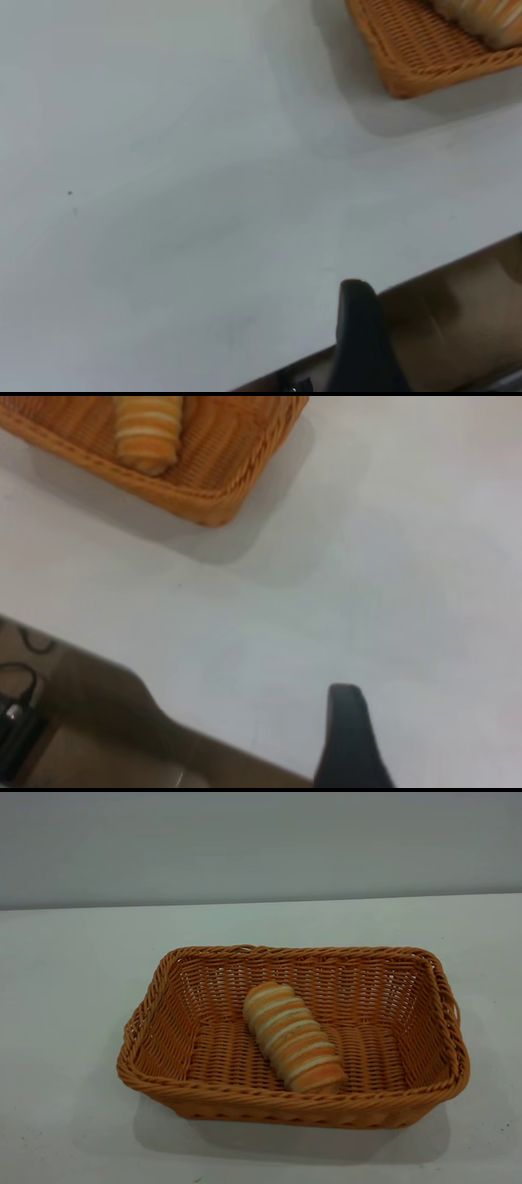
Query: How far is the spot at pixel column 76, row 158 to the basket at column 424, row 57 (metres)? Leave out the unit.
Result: 0.351
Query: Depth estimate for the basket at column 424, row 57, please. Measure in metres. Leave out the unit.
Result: 0.502
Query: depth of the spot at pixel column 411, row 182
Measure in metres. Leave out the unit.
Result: 0.458
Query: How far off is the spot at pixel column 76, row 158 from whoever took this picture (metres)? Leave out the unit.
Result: 0.467
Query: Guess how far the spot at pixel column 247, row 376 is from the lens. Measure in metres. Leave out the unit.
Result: 0.386
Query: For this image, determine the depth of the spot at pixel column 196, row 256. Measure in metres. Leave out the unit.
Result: 0.427
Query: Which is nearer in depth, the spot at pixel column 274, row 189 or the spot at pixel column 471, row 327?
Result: spot at pixel column 274, row 189
